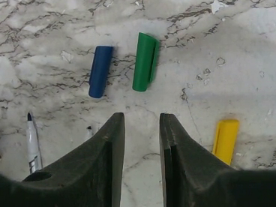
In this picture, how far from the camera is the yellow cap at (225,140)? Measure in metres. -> 0.203 m
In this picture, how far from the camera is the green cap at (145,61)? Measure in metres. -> 0.208 m
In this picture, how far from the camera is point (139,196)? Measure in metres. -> 0.250 m
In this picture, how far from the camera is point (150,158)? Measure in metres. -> 0.238 m
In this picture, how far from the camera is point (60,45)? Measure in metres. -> 0.238 m
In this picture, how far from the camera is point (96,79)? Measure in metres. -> 0.224 m
